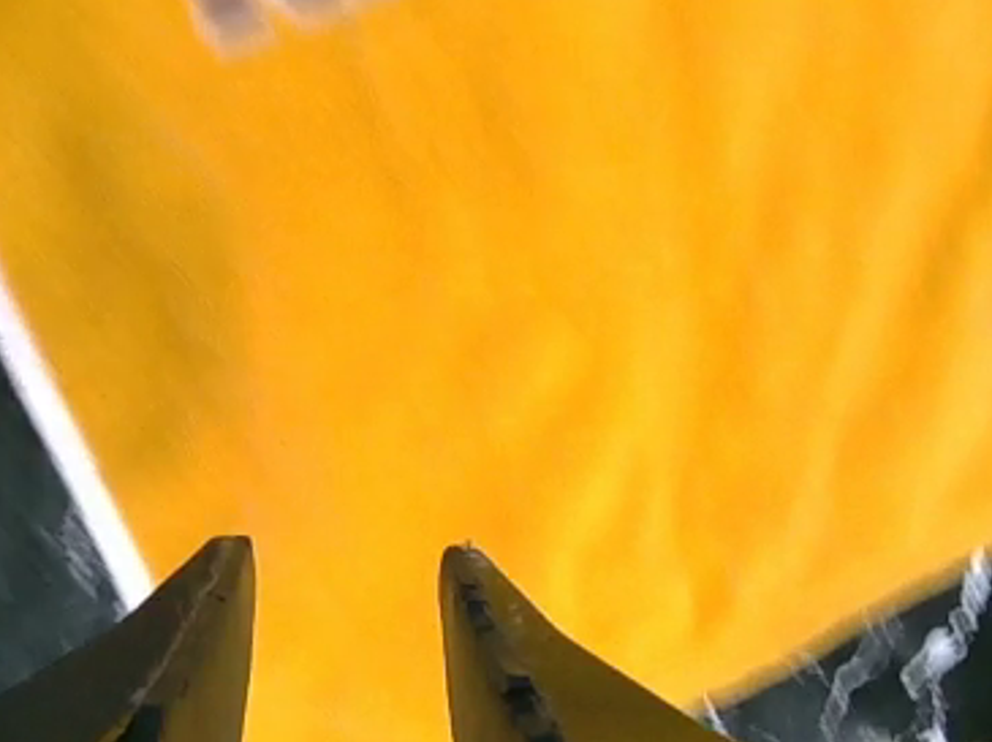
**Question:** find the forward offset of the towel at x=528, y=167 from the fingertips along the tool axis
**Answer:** Roughly 10.4cm.

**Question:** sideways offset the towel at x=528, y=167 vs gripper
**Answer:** 3.6cm to the right.

